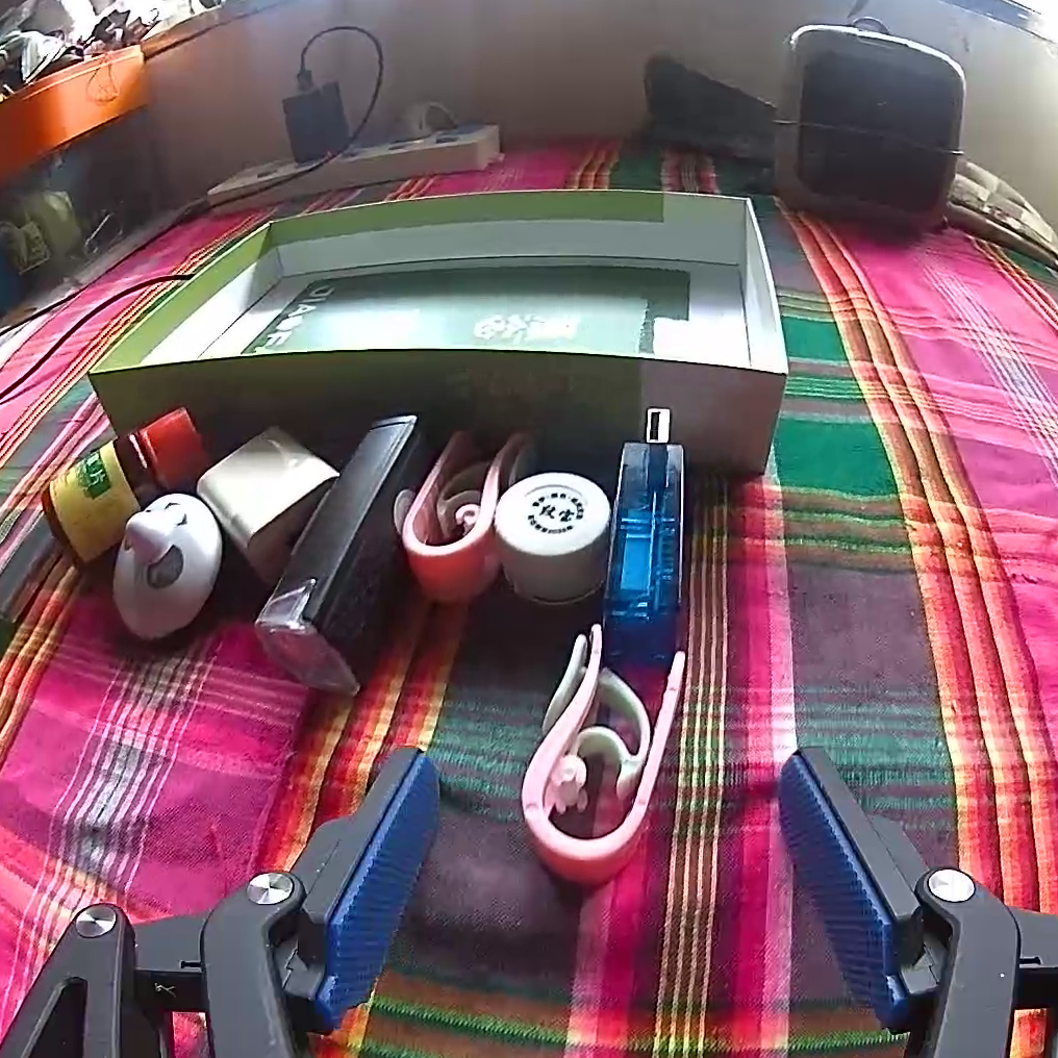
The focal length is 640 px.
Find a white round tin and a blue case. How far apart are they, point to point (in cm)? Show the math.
White round tin: pixel (553, 534), depth ≈ 14.0 cm
Blue case: pixel (647, 545), depth ≈ 13.5 cm
Offset in the image plane ≈ 2.0 cm
Depth offset = 14.0 - 13.5 = 0.5 cm
Straight-line distance = √(offset in the image plane² + depth offset²) = √(2.0² + 0.5²) = 2.1 cm
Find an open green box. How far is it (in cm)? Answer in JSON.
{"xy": [442, 378], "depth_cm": 16.4}
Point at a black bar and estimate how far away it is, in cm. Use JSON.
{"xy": [343, 565], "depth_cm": 12.5}
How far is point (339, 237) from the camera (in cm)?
26.4
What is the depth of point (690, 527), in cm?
16.5
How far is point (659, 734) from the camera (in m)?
0.111
